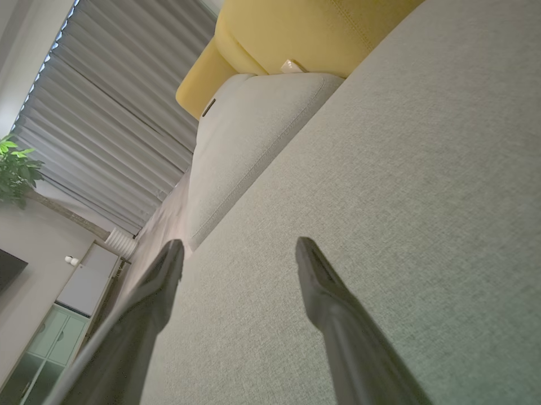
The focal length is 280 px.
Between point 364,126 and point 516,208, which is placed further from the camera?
point 364,126

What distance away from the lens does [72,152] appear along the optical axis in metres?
3.510

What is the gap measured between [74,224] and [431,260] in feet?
13.566

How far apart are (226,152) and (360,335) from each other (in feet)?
2.552

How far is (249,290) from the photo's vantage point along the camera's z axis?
0.268 meters

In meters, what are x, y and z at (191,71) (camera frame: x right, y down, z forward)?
(-0.767, -1.279, 2.720)

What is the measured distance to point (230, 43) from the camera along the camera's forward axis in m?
1.620

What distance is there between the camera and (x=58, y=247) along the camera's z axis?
2.895 meters

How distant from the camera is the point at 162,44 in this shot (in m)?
3.301

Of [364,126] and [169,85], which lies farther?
[169,85]

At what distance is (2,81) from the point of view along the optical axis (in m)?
3.003

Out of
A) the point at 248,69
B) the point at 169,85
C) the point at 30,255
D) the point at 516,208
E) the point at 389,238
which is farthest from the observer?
the point at 169,85

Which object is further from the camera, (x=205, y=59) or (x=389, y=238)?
(x=205, y=59)

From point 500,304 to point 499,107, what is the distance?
0.135 meters

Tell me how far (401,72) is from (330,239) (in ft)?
0.689

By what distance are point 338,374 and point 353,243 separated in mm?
157

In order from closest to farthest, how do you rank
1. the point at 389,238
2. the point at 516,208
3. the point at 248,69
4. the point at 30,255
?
1. the point at 516,208
2. the point at 389,238
3. the point at 248,69
4. the point at 30,255

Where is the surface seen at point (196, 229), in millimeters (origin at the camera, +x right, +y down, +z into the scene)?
(-191, 69, 701)

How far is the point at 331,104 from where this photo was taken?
426 mm

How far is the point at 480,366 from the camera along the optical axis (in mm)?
128

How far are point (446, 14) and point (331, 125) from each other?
0.165 meters

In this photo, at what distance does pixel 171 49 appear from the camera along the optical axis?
10.950 feet

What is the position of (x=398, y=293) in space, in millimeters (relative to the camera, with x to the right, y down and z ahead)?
(76, 55, 171)
